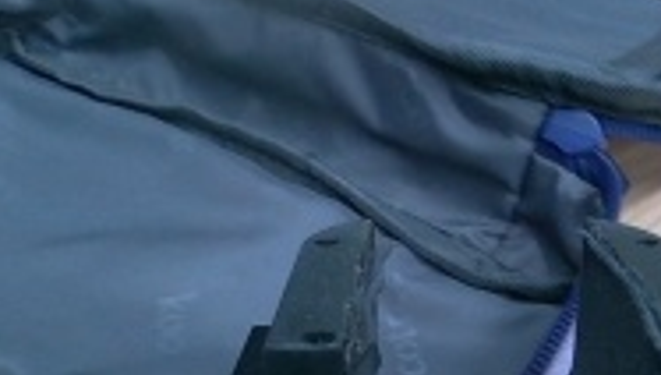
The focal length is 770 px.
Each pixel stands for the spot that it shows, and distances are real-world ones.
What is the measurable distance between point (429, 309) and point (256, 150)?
70 mm

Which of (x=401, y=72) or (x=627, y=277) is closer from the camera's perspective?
(x=627, y=277)

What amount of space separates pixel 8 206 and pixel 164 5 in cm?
6.9

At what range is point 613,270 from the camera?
0.286ft

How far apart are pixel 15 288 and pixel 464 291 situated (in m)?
0.106

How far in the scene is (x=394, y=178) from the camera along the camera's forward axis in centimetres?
19.7

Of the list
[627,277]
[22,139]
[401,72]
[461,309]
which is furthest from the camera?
[22,139]

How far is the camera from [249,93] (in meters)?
0.217

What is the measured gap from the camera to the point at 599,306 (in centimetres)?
9.1

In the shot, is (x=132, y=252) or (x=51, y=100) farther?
(x=51, y=100)

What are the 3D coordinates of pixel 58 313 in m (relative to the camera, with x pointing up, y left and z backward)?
(-0.030, 0.063, -0.184)

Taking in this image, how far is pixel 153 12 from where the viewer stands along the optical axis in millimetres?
226

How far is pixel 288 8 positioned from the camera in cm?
20.9

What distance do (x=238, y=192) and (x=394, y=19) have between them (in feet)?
0.196

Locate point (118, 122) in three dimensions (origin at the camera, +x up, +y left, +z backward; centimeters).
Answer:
(1.8, 5.9, -22.4)

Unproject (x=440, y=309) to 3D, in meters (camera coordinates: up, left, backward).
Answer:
(-0.028, -0.025, -0.172)

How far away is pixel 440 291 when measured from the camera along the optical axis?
175mm

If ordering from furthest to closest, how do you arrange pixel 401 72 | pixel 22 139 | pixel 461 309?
pixel 22 139 → pixel 401 72 → pixel 461 309

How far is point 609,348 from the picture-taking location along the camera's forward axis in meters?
0.087

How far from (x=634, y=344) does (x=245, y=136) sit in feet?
0.486

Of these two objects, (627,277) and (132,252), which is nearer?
(627,277)

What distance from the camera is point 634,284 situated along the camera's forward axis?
0.272 ft

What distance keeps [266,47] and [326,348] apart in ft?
0.485
